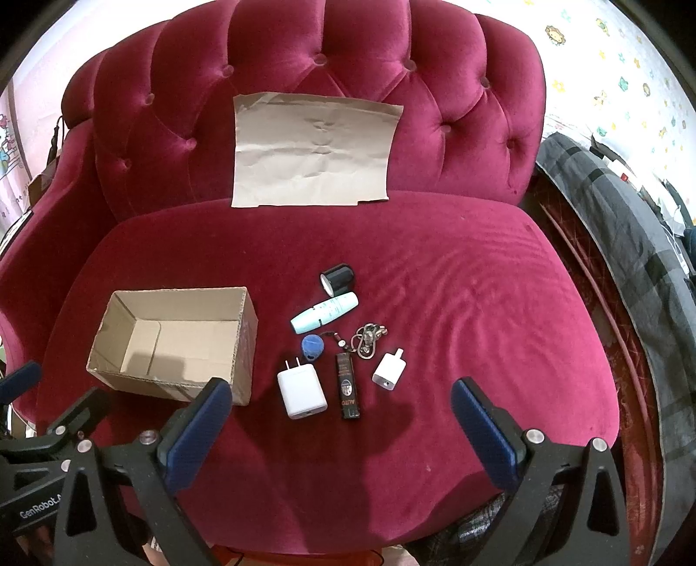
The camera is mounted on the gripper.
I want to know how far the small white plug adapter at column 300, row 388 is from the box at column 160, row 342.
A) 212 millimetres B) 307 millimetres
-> A)
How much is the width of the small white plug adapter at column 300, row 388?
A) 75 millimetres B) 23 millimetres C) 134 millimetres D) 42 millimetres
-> D)
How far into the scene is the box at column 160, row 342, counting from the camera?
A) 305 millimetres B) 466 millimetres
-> A)
